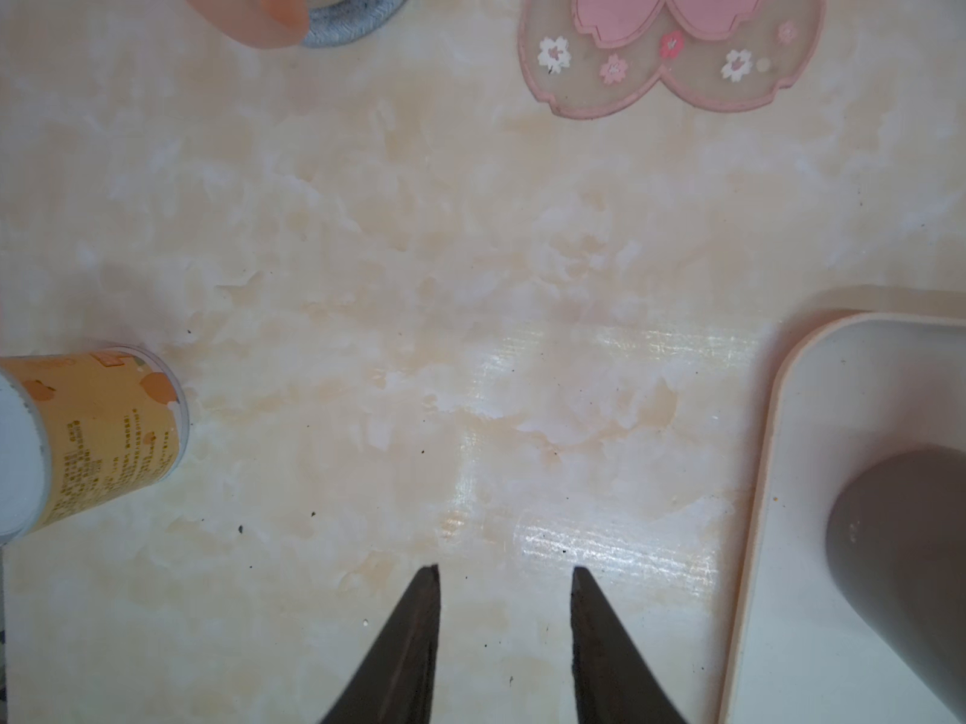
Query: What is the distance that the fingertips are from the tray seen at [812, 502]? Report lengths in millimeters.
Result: The tray seen at [812, 502] is 152 mm away.
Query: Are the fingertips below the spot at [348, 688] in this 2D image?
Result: No.
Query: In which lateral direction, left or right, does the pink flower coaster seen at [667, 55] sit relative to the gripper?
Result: Right for the pink flower coaster seen at [667, 55].
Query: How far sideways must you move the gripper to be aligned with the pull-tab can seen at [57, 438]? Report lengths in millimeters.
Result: About 180 mm left, I think.
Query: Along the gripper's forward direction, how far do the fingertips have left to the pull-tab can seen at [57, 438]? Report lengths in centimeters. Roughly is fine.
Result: Roughly 7 cm ahead of the tips.
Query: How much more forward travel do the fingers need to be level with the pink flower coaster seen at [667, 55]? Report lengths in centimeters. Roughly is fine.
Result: 14 cm or so.
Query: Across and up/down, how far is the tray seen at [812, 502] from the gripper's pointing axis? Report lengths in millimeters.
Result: The in-plane displacement from the gripper axis to the tray seen at [812, 502] amounts to 131 mm right and 42 mm down.
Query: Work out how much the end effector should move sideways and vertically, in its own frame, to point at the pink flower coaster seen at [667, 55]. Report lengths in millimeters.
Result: It's 68 mm right and 116 mm up in the gripper's frame.
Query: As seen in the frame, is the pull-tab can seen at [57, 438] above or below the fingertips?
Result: In the frame, the pull-tab can seen at [57, 438] is above the fingertips.
